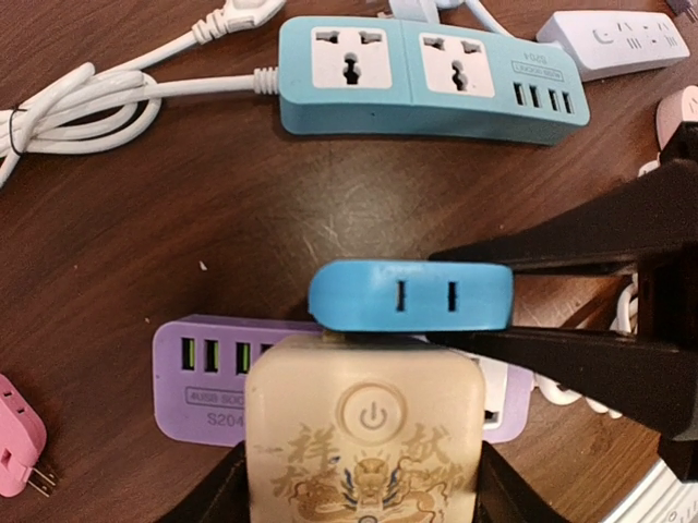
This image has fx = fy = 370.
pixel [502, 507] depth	67mm
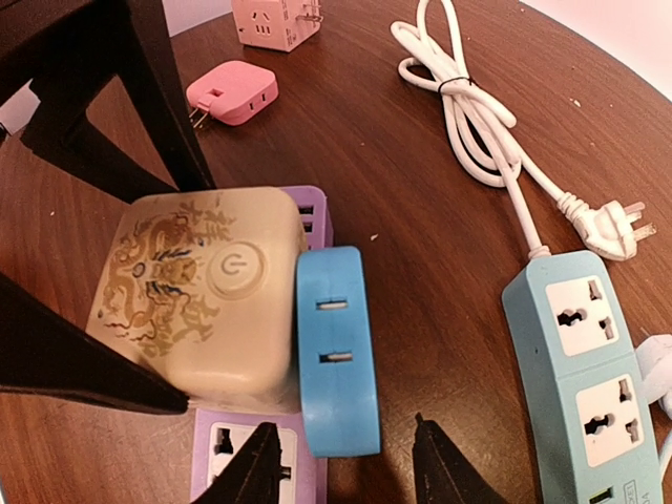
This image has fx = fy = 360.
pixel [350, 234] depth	193mm
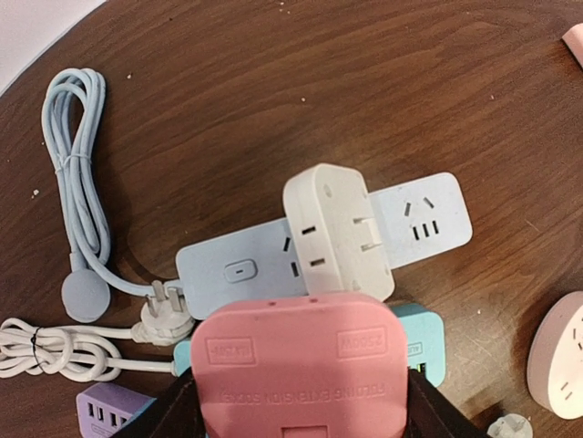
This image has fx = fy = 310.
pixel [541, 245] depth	182mm
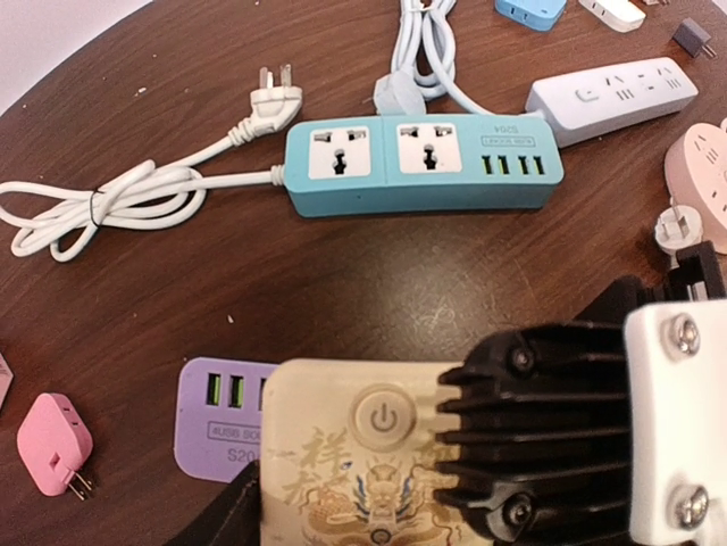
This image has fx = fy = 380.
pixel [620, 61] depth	257mm
